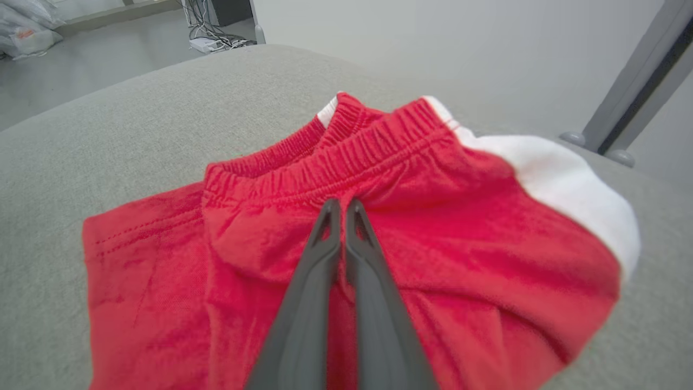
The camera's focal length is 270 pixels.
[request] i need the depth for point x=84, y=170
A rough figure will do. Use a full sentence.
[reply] Point x=84, y=170 appears at a camera distance of 196 mm.
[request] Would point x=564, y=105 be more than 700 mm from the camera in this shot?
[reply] No.
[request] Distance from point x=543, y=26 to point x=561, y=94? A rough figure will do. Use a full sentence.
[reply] Measured point to point, point x=561, y=94 and point x=543, y=26 are 108 mm apart.
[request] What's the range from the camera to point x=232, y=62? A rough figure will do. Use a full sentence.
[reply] The distance between the lens and point x=232, y=62 is 379 mm.
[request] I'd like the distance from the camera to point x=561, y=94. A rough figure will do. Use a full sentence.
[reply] The z-distance from the camera to point x=561, y=94 is 410 mm.
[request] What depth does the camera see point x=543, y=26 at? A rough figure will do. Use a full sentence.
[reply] The camera is separated from point x=543, y=26 by 384 mm.
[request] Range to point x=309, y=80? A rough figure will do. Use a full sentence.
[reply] Point x=309, y=80 lies at roughly 331 mm from the camera.
